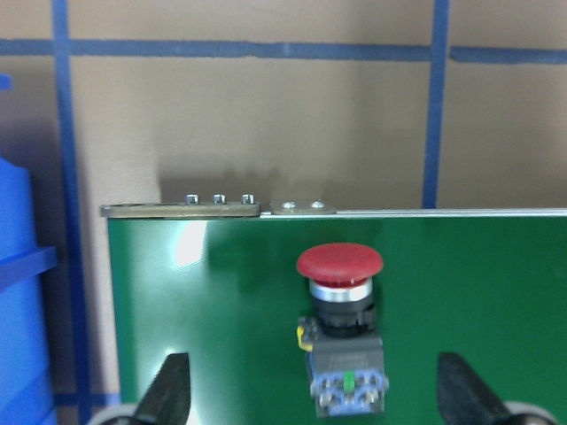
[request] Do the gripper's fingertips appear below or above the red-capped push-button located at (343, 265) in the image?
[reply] below
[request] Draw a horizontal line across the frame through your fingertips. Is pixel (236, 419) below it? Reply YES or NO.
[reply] YES
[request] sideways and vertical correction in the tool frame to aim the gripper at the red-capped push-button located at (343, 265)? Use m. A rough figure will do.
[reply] right by 0.01 meters, up by 0.03 meters
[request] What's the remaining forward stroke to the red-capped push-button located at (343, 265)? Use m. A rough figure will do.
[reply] 0.04 meters
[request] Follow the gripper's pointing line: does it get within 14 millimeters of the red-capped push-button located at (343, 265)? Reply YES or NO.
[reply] NO
